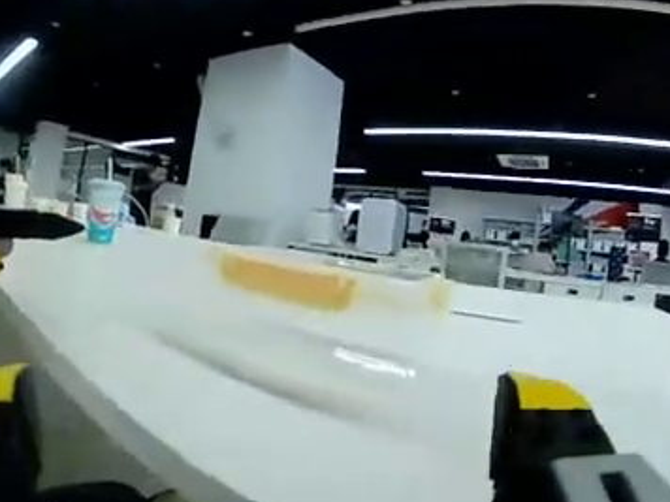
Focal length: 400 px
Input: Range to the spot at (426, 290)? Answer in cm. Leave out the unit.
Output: 25.7
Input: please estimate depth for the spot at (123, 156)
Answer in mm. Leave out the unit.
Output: 4721
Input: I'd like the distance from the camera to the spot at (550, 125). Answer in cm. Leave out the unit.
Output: 454.4
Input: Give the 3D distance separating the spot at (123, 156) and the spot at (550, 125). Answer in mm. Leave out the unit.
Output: 5814
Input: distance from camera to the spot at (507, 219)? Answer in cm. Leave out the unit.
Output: 589.7
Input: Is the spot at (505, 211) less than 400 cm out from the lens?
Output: No
